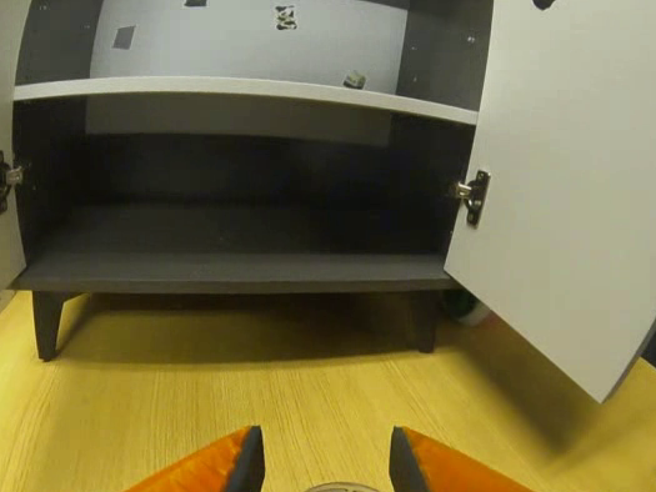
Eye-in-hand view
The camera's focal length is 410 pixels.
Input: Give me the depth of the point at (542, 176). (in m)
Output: 0.293 m
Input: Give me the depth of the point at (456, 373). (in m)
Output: 0.451 m
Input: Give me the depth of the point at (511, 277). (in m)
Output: 0.328 m
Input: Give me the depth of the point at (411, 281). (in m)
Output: 0.408 m
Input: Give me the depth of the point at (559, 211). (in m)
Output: 0.277 m
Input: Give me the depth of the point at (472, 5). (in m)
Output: 0.375 m
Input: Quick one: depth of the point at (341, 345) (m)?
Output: 0.485 m
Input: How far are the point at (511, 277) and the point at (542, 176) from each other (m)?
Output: 0.105 m
